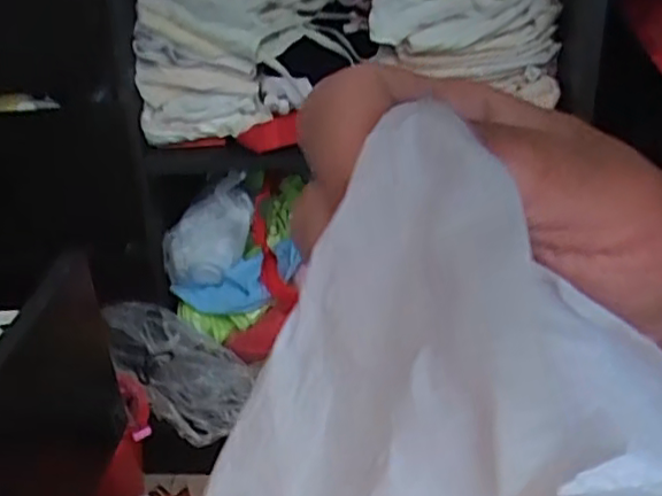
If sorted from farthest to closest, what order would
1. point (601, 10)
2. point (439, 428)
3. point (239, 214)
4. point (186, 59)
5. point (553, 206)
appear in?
point (239, 214), point (186, 59), point (601, 10), point (553, 206), point (439, 428)

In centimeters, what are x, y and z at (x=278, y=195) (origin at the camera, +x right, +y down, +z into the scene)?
(-7.1, -6.9, 98.1)

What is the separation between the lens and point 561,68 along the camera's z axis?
0.824 metres

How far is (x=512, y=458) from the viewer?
73 mm

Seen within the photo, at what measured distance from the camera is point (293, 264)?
0.965 meters

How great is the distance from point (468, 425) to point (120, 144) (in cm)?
87.7

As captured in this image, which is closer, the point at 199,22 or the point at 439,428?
the point at 439,428

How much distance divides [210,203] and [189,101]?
129 mm

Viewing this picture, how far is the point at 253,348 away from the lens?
917 mm

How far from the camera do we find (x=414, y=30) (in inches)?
32.78

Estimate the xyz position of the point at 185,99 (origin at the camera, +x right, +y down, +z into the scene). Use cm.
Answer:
(-16.9, -17.1, 84.7)

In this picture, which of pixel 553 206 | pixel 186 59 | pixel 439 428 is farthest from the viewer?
pixel 186 59

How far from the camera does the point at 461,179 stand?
0.375 feet

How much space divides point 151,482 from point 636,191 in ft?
2.837

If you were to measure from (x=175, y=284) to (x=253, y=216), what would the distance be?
0.436 ft

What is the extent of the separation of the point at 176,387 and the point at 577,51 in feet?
1.892

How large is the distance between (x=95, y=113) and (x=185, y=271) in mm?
225

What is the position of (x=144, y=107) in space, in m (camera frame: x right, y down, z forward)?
(-0.216, -0.162, 0.840)

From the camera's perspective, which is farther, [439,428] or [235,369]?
[235,369]

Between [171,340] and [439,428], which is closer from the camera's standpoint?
[439,428]

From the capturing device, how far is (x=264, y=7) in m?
0.874

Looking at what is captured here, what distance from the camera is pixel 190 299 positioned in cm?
93.7

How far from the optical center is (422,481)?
8.8cm
